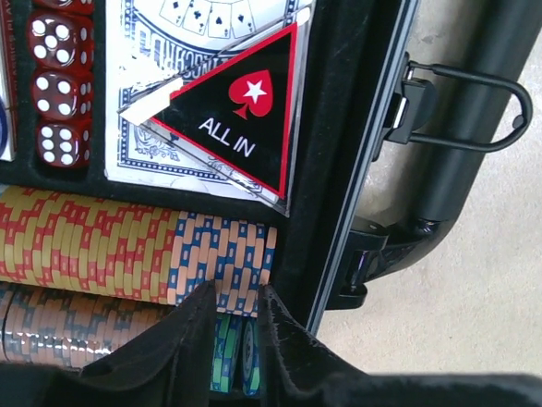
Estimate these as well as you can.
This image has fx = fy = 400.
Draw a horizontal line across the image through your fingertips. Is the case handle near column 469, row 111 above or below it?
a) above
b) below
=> a
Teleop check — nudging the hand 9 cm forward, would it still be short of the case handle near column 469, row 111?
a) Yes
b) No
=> b
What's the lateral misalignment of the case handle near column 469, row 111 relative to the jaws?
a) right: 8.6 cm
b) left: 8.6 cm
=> a
